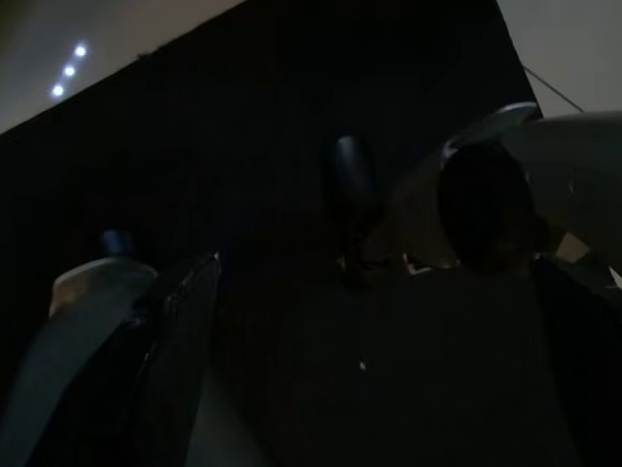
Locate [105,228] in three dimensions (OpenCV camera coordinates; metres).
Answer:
(-0.226, -0.006, 0.591)

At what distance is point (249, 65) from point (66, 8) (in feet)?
0.65

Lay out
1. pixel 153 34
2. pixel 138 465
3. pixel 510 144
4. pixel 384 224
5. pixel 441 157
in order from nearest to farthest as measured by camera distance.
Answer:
pixel 138 465
pixel 510 144
pixel 441 157
pixel 384 224
pixel 153 34

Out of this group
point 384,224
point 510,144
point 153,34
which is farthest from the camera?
point 153,34

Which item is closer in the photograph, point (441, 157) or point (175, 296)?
point (175, 296)

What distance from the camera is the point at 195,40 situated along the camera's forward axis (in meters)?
0.59

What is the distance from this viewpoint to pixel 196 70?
0.59 metres

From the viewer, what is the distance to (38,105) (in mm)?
555

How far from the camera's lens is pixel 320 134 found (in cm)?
63.4

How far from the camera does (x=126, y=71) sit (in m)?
0.57

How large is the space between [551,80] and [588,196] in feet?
1.98

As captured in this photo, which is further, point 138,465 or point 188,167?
point 188,167

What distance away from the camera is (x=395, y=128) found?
65.7 cm

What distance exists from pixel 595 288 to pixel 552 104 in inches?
28.79

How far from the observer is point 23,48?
1.771ft

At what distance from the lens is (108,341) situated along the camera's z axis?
0.08 metres

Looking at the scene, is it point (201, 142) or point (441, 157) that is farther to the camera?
point (201, 142)

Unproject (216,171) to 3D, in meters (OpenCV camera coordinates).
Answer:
(-0.109, -0.072, 0.610)

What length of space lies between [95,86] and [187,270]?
0.54 meters

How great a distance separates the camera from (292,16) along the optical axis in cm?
61.1

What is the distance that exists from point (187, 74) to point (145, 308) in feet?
1.81

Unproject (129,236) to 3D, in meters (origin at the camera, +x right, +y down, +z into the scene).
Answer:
(-0.202, 0.002, 0.595)

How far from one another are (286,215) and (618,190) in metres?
0.47
